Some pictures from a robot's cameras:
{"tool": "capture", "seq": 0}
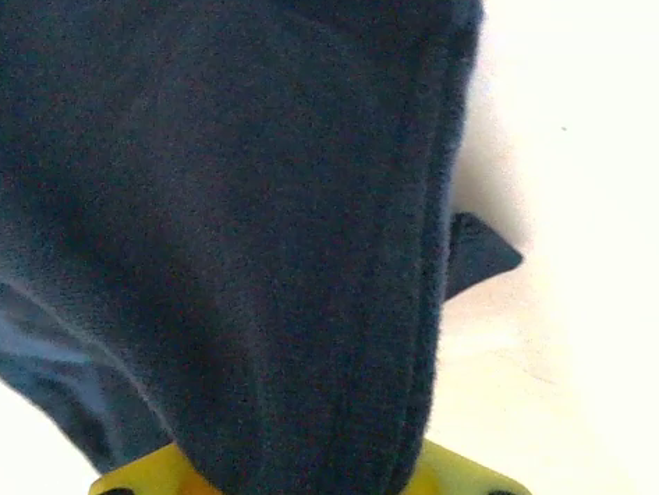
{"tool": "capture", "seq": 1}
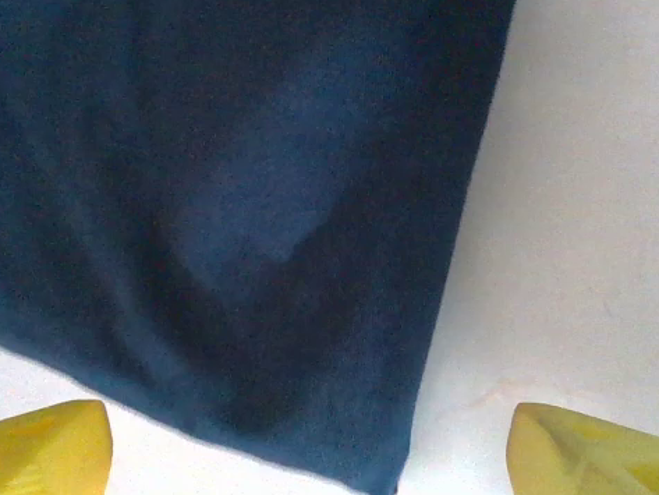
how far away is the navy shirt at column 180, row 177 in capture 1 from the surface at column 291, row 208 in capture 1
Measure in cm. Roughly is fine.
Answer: 5 centimeters
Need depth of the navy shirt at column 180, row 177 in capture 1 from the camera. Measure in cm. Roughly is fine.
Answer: 20 centimeters
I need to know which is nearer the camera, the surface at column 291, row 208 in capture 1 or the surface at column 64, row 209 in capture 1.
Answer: The surface at column 291, row 208 in capture 1
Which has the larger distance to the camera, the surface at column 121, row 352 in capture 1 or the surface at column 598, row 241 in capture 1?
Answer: The surface at column 121, row 352 in capture 1
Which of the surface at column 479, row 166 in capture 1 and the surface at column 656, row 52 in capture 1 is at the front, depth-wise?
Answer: The surface at column 656, row 52 in capture 1
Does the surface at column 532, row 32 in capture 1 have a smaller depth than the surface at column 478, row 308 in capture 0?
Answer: Yes
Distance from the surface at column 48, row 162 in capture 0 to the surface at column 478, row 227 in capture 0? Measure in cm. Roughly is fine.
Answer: 12 centimeters
